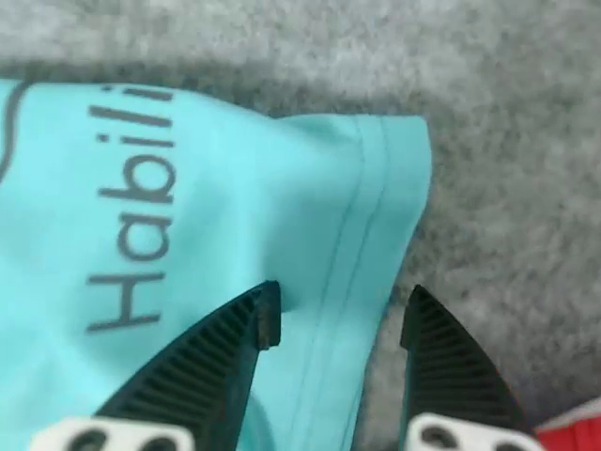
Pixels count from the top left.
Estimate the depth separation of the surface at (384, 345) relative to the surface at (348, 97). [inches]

0.9 inches farther.

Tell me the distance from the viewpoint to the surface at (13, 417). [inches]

Maybe 4.9 inches.

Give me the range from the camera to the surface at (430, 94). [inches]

I'd say 4.4 inches.

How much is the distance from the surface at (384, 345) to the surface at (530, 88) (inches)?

I get 3.3 inches.

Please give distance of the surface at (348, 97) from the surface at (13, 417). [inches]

Best guess: 5.3 inches.

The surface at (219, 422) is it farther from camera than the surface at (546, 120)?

no

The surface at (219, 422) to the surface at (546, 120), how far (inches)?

Around 4.3 inches.

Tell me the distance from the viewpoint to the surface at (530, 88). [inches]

4.4 inches, roughly.

